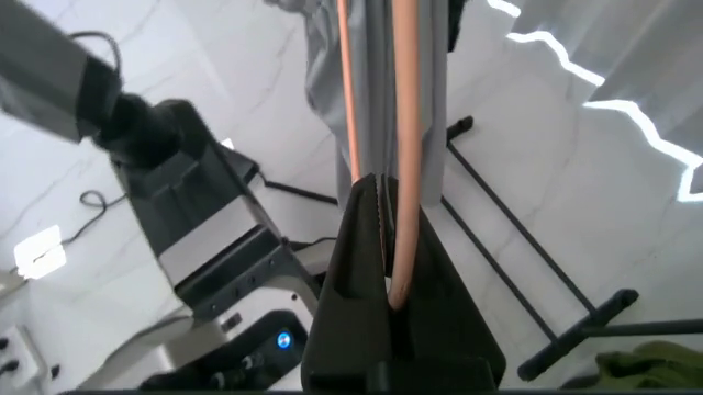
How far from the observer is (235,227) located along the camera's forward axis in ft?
1.524

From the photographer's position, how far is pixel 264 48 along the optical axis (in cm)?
150.9

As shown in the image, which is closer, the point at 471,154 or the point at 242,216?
the point at 242,216

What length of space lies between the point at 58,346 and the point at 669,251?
1.945 meters

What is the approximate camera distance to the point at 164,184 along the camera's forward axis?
50.5 centimetres

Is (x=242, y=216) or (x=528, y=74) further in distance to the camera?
(x=528, y=74)

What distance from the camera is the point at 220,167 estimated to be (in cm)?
50.5

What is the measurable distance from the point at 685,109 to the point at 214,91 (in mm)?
1644

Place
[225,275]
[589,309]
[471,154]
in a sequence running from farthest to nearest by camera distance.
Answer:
[471,154] > [589,309] > [225,275]

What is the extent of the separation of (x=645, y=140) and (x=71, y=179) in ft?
6.926

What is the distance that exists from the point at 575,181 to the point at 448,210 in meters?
0.438

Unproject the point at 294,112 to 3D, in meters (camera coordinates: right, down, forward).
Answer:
(-0.212, -0.332, 1.376)

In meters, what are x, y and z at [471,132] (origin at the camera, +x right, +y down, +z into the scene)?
(0.447, -0.240, 1.291)

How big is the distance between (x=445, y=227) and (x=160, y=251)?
882 mm

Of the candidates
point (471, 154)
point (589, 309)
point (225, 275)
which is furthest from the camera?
point (471, 154)

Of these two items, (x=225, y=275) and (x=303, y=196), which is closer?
(x=225, y=275)

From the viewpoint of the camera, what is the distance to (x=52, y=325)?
1.159 meters

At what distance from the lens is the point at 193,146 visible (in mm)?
518

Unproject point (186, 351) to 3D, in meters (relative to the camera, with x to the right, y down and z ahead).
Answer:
(-0.182, 0.172, 0.391)

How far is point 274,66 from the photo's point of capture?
4.822 ft

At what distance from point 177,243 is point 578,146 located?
1.292m

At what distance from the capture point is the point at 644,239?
3.546 ft

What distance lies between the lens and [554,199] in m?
1.162
